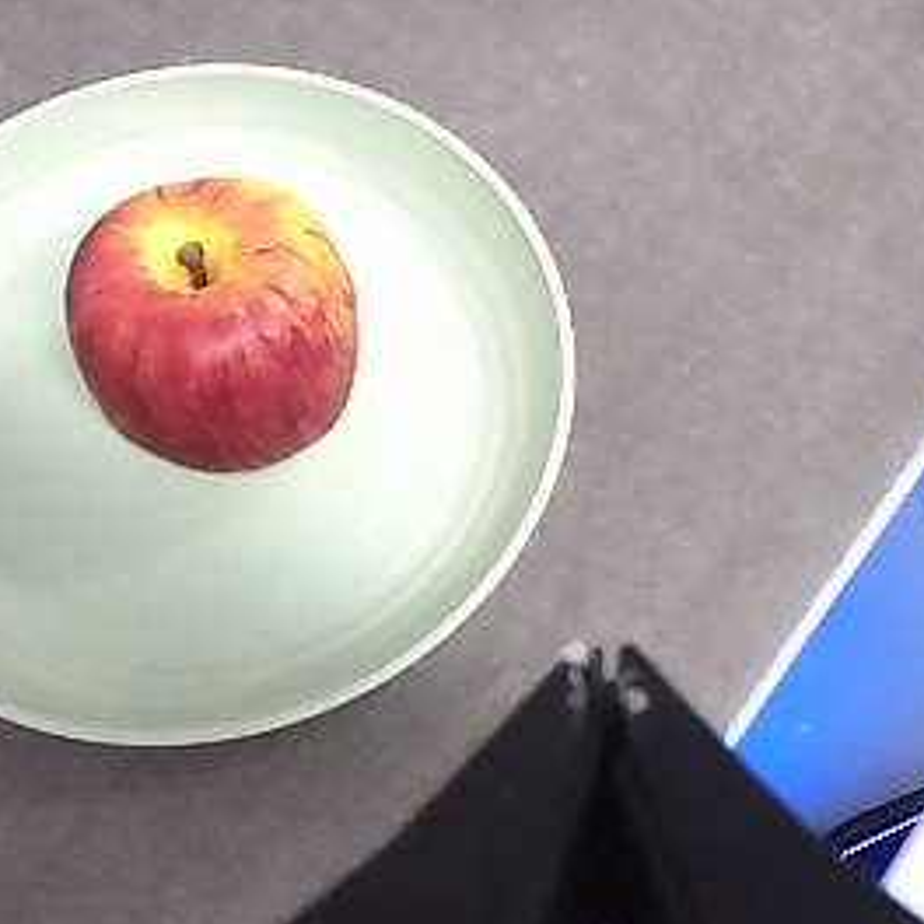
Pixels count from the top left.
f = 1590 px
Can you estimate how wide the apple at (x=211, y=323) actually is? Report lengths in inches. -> About 2.9in across.
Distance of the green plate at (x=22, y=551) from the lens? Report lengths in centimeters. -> Estimated at 42.6cm.
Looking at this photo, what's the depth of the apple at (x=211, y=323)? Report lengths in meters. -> That's 0.394m.
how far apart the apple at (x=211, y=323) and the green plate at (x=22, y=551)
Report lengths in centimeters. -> I'd say 8.9cm.
